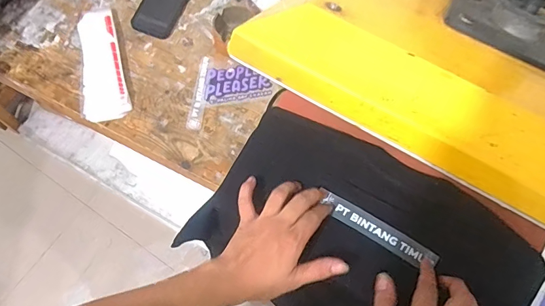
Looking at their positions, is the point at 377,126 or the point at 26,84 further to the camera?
the point at 26,84

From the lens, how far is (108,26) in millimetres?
788

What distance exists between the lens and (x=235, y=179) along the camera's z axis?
0.55 metres

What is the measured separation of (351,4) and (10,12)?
2.543 feet

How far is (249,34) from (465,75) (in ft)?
0.52

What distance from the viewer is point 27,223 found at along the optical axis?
149.6 cm

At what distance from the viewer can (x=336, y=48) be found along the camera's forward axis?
30.5 centimetres

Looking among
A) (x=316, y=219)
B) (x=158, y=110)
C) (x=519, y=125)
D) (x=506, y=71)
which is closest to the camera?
(x=519, y=125)

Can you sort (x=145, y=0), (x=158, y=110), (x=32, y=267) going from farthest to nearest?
1. (x=32, y=267)
2. (x=145, y=0)
3. (x=158, y=110)

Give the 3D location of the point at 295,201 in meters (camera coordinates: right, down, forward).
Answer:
(0.025, 0.059, 0.491)

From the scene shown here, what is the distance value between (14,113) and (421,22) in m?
1.58

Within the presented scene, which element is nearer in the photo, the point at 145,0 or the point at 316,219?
the point at 316,219

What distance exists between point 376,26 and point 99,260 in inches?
50.07

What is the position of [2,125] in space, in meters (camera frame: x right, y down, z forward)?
(-1.044, -0.107, 1.499)

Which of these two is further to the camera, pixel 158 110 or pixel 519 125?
pixel 158 110

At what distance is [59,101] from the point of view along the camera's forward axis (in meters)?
0.74

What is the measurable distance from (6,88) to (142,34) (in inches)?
36.22

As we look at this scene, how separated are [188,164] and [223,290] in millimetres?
311

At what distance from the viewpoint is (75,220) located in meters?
1.35

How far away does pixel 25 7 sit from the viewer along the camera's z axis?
0.82 metres

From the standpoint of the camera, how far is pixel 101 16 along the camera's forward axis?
809 mm

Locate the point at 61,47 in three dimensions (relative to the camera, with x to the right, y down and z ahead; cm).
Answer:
(-41.8, -20.7, 78.3)

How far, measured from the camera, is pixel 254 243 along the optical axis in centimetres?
46.4
